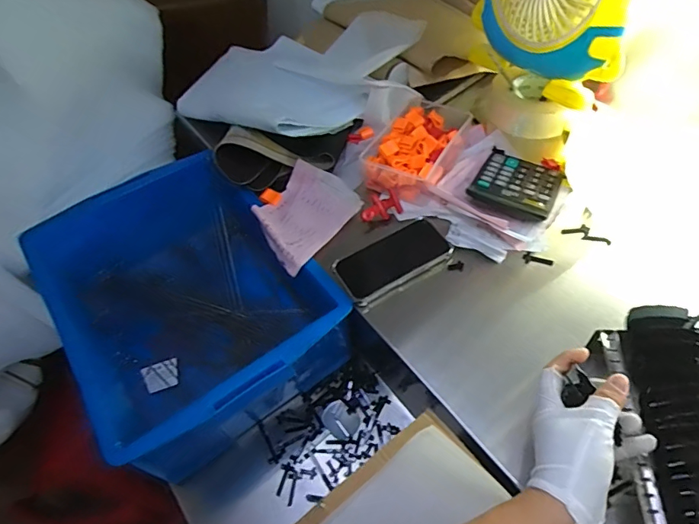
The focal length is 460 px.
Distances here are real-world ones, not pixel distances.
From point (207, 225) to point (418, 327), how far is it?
1.391 ft

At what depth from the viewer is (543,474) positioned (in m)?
0.338

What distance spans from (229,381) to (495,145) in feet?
1.727

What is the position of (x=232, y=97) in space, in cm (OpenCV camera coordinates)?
(-19.9, -28.3, 81.3)

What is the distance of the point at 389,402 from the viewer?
644mm

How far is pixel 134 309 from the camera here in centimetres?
75.6

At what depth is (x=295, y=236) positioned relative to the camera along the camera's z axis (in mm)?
652

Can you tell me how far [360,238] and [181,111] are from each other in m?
0.443

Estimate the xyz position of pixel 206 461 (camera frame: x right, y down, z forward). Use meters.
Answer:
(-0.180, 0.256, 0.609)

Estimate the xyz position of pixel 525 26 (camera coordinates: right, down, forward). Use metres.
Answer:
(0.257, -0.344, 0.649)

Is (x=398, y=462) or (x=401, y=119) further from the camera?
(x=401, y=119)

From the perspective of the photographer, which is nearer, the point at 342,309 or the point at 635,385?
the point at 635,385

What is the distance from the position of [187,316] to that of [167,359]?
6.7 centimetres

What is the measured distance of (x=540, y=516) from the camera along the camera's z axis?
31.7 centimetres

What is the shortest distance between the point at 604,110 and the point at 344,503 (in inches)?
31.08

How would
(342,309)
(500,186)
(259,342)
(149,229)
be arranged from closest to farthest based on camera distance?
(342,309), (500,186), (259,342), (149,229)

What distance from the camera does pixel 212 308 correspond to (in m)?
0.723

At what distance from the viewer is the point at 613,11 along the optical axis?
0.548 meters

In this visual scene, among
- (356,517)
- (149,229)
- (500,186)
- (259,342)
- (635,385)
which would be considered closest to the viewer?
(635,385)

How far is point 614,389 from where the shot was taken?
35.5cm

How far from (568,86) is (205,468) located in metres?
0.703

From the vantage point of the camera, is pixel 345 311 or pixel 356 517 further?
pixel 345 311

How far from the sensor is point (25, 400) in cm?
84.1
